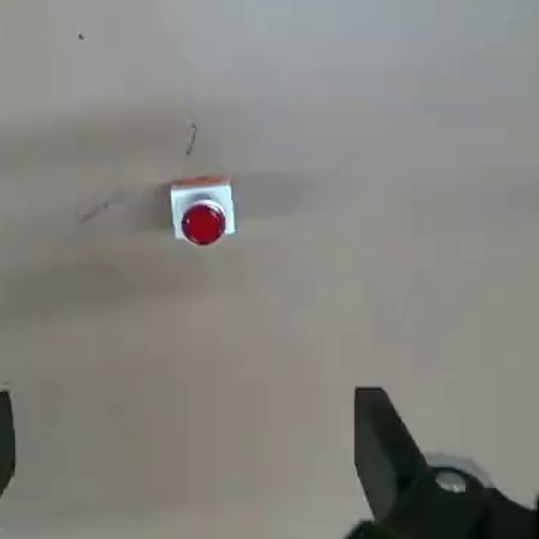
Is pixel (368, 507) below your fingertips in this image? Yes.
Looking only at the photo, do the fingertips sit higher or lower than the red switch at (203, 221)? Lower.
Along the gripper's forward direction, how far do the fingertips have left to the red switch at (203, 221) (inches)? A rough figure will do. 7 inches.
